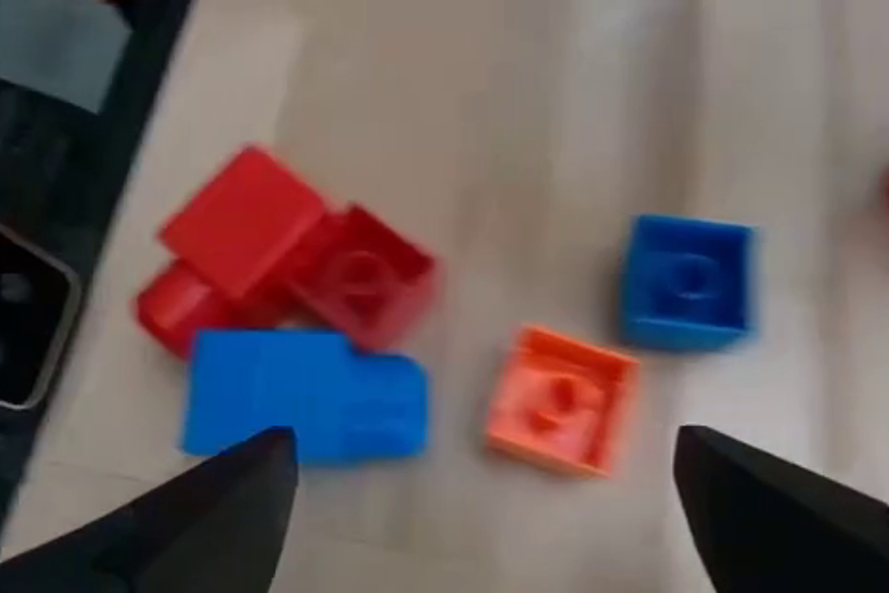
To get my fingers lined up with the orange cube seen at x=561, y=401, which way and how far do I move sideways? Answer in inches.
Best guess: 0.9 in right.
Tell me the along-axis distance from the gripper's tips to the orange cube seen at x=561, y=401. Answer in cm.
4.9 cm or so.
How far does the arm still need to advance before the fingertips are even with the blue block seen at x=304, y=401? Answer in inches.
1.5 in more.
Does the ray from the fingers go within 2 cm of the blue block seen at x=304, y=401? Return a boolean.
False
